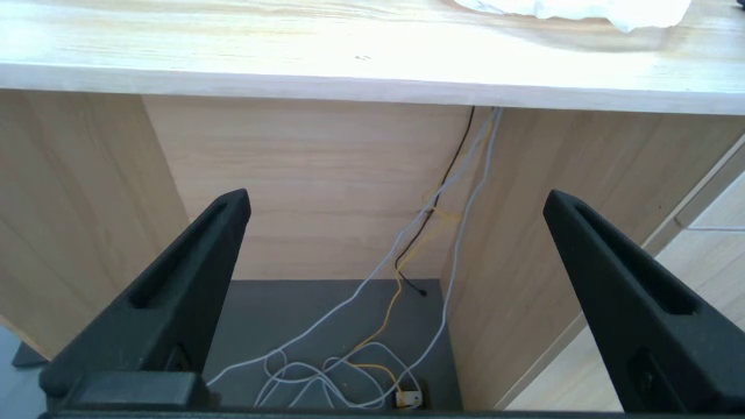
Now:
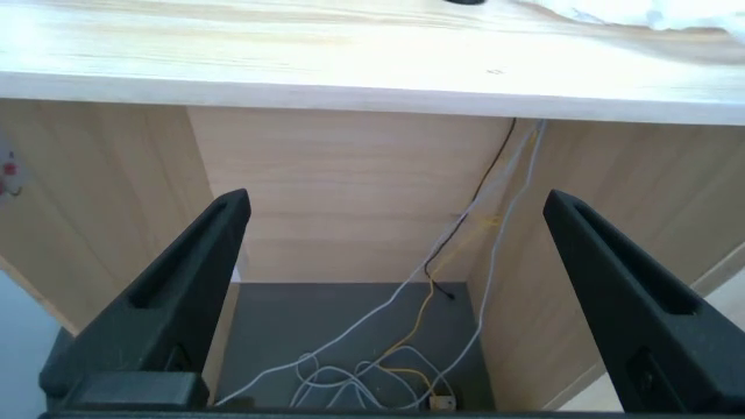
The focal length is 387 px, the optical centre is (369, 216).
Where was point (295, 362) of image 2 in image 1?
[260, 357]
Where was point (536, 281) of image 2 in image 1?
[494, 275]
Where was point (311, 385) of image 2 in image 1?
[278, 381]
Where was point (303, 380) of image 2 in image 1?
[270, 375]
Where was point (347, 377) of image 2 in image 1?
[314, 373]
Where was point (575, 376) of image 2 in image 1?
[526, 368]
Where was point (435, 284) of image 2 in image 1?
[406, 281]
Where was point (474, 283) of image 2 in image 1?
[444, 279]
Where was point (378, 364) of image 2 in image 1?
[347, 360]
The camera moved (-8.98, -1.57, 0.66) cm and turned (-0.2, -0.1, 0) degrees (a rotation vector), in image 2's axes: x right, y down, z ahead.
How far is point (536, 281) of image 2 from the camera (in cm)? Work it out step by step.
Same point in image 1: (494, 275)
Lens distortion: small
With the camera's turn undone = (494, 275) rotated by (0.2, 0.1, 0) degrees = (495, 274)
Disparity in x = 495 − 536 = -41 px
Pixels from centre = 495 − 369 = 126 px
Depth = (focal length × move right − pixels from centre × move ahead) ÷ disparity = (387 × (-8.98) − 126 × 0.66) ÷ (-41) = (-3475.26 − 83.16) ÷ (-41) = -3558.42 ÷ (-41) = 86.8 cm
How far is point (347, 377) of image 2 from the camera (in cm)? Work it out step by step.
Same point in image 1: (314, 373)
Lens distortion: small
With the camera's turn undone = (314, 373) rotated by (0.2, 0.1, 0) degrees = (315, 371)
Disparity in x = 315 − 347 = -32 px
Pixels from centre = 315 − 369 = -54 px
Depth = (focal length × move right − pixels from centre × move ahead) ÷ disparity = (387 × (-8.98) − (-54) × 0.66) ÷ (-32) = (-3475.26 − (-35.64)) ÷ (-32) = -3439.62 ÷ (-32) = 107.5 cm
